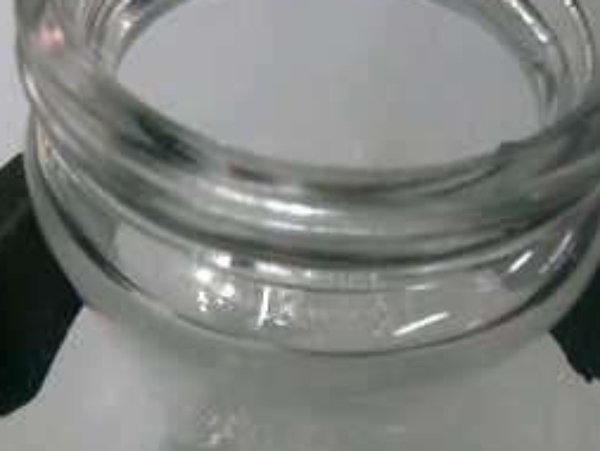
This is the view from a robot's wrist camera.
Q: Between the surface at (x=354, y=79) and the surface at (x=15, y=380), which is nearer the lens?
A: the surface at (x=15, y=380)
Q: distance from camera to the surface at (x=342, y=55)? Round it.
A: roughly 25 centimetres
Q: Which of the surface at (x=119, y=437) and the surface at (x=534, y=352) is at the front, depth-wise?
A: the surface at (x=119, y=437)
Q: How much is the distance from the surface at (x=48, y=426) to the surface at (x=534, y=352)? Round it.
A: roughly 18 centimetres
Q: What depth would a depth sensor at the camera report for the surface at (x=48, y=426)? Round it.
A: roughly 16 centimetres
Q: Report the depth value at the surface at (x=3, y=295). Round it.
A: roughly 7 centimetres
